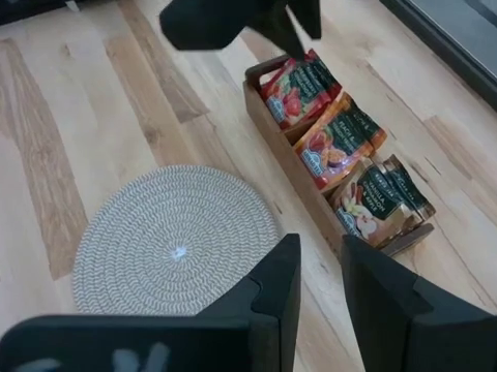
Q: In this image, is the wooden tray located at (280, 140) less than 50 cm from the tips of the fingers?
A: yes
